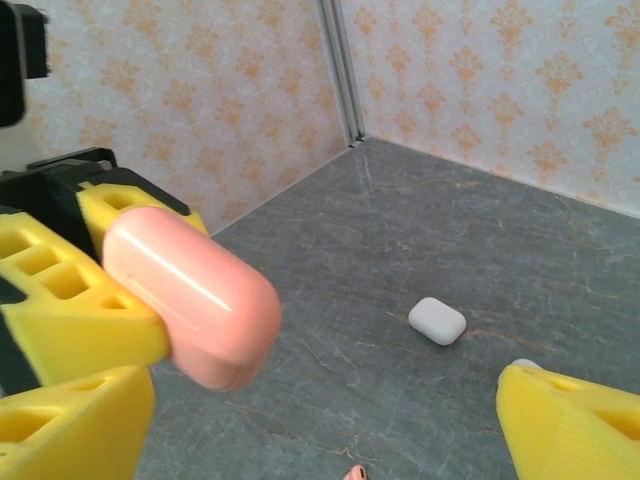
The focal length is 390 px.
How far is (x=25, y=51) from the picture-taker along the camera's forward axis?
0.440 feet

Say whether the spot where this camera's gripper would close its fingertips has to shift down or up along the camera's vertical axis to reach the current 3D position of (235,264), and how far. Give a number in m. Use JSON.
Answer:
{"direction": "up", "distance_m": 0.028}

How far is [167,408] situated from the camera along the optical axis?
1.493 ft

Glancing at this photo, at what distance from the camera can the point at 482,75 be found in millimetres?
593

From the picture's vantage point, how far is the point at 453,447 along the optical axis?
1.149 feet

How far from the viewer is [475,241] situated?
1.758ft

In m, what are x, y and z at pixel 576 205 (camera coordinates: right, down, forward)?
(0.352, -0.044, 0.541)

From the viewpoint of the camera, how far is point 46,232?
0.394 ft

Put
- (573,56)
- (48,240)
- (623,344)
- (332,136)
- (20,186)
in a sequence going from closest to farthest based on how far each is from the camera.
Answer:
1. (48,240)
2. (20,186)
3. (623,344)
4. (573,56)
5. (332,136)

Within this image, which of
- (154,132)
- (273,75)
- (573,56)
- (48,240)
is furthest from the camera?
(273,75)

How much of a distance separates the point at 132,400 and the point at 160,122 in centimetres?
66.1

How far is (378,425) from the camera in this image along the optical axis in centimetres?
38.2

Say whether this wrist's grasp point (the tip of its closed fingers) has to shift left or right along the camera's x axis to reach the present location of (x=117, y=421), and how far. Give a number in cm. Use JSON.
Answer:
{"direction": "left", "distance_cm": 4.2}

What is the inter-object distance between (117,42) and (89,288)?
0.60 metres

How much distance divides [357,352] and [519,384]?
0.38m

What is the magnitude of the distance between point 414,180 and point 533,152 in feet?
0.62

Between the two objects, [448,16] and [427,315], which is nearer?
[427,315]

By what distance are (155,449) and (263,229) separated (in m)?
0.37

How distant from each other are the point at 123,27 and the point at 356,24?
41.0 centimetres

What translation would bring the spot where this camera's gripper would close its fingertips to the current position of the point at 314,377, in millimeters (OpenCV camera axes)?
(-11, 123, 346)

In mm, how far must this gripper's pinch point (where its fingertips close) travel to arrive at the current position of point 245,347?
24

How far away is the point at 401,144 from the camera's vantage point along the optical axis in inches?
32.13

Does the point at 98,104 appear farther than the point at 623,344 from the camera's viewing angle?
Yes

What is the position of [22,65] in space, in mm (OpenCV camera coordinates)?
(-101, -57, 130)

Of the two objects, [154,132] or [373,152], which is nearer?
[154,132]

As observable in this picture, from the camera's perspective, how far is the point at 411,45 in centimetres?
66.8

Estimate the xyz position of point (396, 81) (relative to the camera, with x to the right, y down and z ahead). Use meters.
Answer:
(0.138, -0.295, 0.740)
